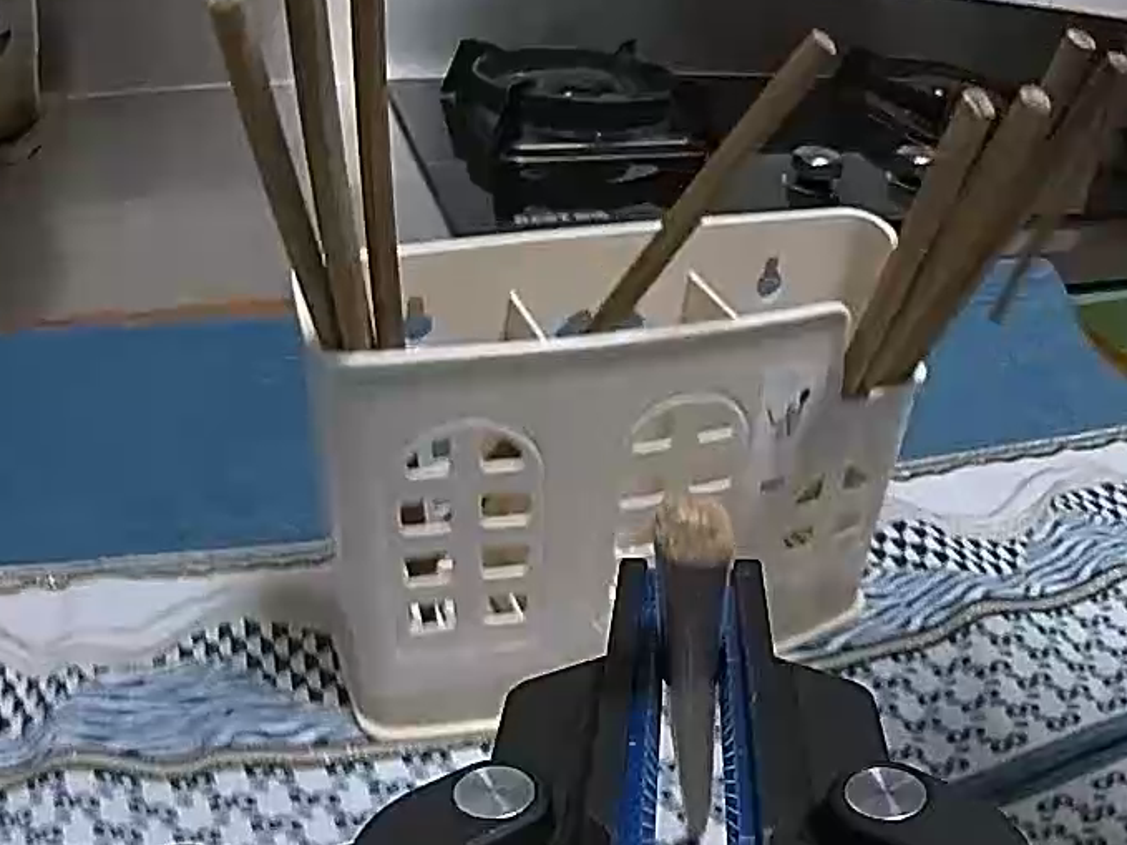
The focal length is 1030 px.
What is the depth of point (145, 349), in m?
0.451
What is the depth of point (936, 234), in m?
0.244
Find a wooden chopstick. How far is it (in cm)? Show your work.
Position in the image: (787, 85)
Endpoints: (598, 329), (827, 36)
Apparent size = sqrt((827 - 598)^2 + (329 - 36)^2) = 372 px
Actual size ≈ 9.1 cm
Depth = focal length * actual size / apparent size = 1030 * 9.1 / 372 = 25.2 cm
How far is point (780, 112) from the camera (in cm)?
23.4
